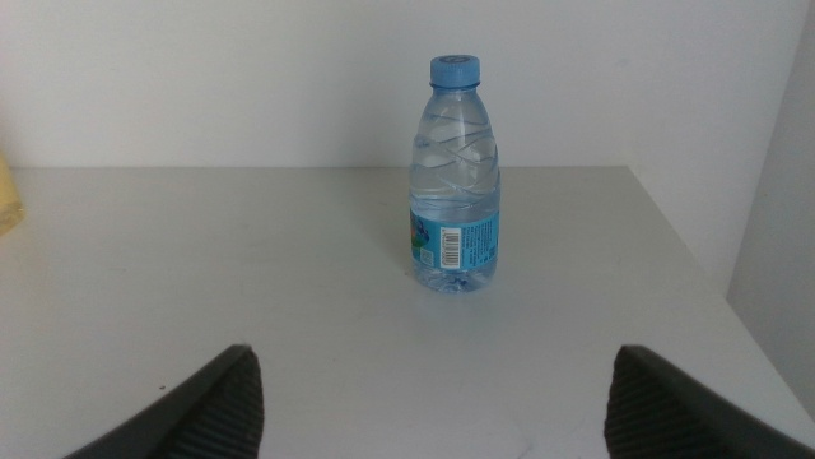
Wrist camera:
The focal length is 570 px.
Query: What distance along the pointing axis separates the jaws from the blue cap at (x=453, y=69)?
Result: 26.0 cm.
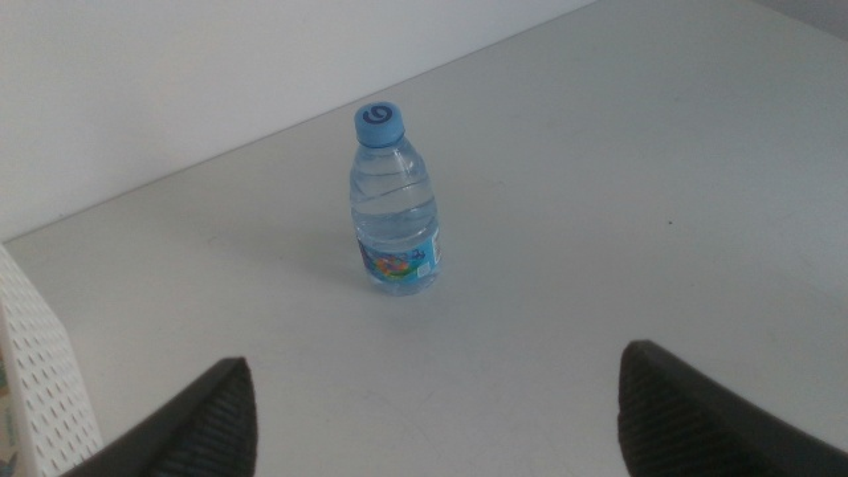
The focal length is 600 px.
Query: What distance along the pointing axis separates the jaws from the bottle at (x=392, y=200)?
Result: 29.8 cm.
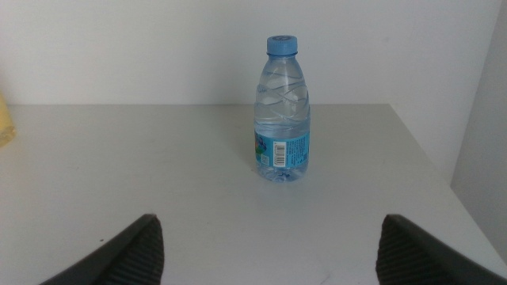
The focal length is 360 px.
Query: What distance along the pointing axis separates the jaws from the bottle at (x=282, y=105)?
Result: 25.9 cm.
